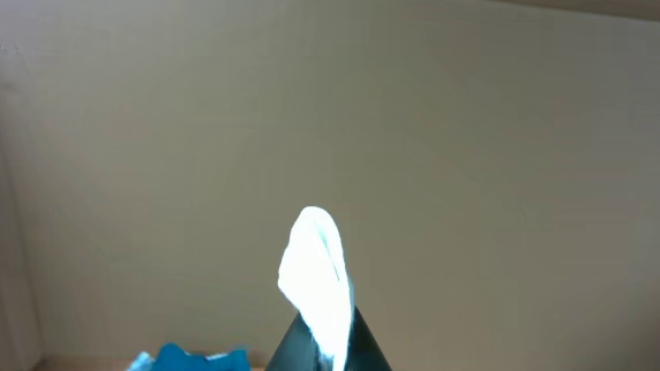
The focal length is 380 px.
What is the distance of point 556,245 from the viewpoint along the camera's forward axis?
0.695 meters

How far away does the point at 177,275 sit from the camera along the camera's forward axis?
0.718 m

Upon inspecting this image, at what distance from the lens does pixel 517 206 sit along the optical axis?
26.05 inches

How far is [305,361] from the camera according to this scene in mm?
65

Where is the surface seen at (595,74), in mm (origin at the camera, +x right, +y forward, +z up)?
(410, 570, 172)

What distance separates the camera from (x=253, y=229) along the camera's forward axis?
0.682 meters

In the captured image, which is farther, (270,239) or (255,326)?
(255,326)

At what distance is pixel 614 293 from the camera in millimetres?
739

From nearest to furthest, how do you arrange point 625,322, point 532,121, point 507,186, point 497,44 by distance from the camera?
point 497,44
point 532,121
point 507,186
point 625,322

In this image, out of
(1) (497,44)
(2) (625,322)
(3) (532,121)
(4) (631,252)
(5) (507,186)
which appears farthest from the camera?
(2) (625,322)

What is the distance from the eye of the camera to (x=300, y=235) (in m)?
0.108

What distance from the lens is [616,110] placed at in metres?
0.593

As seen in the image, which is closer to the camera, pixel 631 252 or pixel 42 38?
pixel 42 38

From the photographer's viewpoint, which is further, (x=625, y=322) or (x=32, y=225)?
(x=625, y=322)

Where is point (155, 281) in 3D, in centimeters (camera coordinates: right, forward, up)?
(-33.9, 72.3, -18.7)

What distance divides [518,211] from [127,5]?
71.4 cm

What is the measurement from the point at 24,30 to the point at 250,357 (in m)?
0.705

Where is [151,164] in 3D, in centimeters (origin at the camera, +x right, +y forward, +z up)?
(-30.2, 63.4, 3.6)

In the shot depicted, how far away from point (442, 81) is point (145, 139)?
48.7cm

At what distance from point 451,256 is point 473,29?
397mm

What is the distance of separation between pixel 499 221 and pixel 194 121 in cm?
55.7

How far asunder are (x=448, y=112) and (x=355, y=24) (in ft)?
0.647

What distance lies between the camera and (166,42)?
1.839ft
